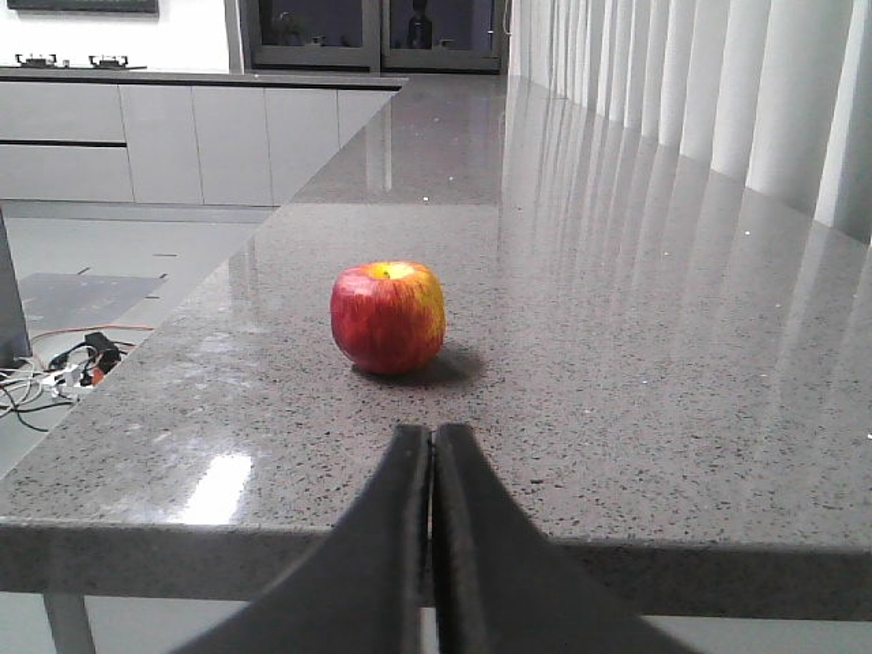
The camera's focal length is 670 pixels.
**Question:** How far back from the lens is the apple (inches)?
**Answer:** 15.3

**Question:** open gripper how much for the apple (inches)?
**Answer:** 2.7

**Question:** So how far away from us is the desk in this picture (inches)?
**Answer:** 18.9

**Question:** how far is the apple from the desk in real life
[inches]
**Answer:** 8.1

